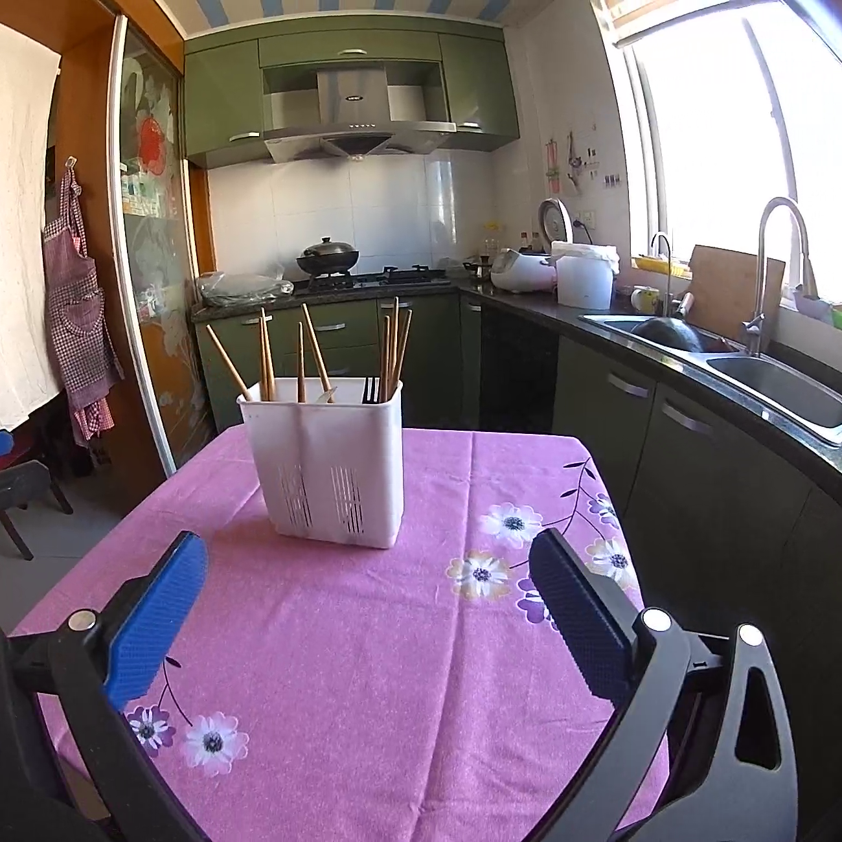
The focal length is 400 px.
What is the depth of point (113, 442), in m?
1.39
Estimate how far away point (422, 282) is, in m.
1.82
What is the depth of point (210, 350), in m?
1.79
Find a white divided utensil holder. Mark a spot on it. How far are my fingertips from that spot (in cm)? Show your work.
Where the fingertips would meet: at (366, 537), depth ≈ 12.9 cm
White divided utensil holder: at (328, 463), depth ≈ 34.8 cm
Forward = object depth − fingertip depth = 34.8 − 12.9 = 21.9 cm
Right of the fingertips ≈ -3.1 cm
Down from the fingertips ≈ -0.5 cm
Total distance = √(forward² + right² + down²) = √(21.9² + (-3.1)² + (-0.5)²) = 22.1 cm
